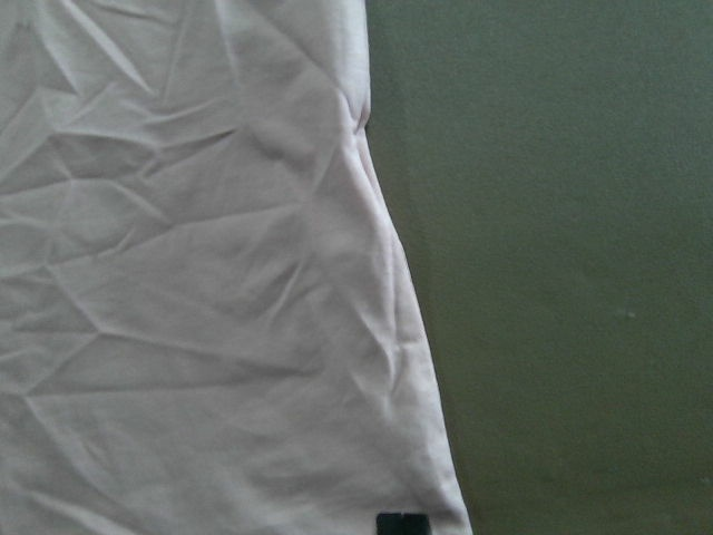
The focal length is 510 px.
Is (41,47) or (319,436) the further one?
(41,47)

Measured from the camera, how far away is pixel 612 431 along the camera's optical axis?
5.74 inches

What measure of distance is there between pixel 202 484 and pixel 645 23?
0.629 ft

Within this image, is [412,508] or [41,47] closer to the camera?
[412,508]

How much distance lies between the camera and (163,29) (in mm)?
166

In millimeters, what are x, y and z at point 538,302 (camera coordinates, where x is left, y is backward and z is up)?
(-53, -150, -11)

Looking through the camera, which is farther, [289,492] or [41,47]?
[41,47]

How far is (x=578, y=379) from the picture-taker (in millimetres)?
148

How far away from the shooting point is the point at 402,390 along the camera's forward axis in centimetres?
14.5

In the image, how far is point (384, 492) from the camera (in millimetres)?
143

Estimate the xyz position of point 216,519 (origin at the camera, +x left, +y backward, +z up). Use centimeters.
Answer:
(4.0, -14.5, -7.2)

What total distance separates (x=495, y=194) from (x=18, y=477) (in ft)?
0.53

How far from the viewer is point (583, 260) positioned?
0.494 ft

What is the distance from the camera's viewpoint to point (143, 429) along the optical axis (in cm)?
14.9

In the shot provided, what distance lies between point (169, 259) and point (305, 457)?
0.231ft

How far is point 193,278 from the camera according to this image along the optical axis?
0.15 metres

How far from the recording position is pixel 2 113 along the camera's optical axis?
0.16 m

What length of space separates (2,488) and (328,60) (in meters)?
0.16

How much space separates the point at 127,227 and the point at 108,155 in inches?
0.97

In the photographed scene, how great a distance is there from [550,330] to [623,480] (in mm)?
46

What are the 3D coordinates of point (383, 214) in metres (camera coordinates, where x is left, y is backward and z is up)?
(-0.008, -0.152, 0.015)
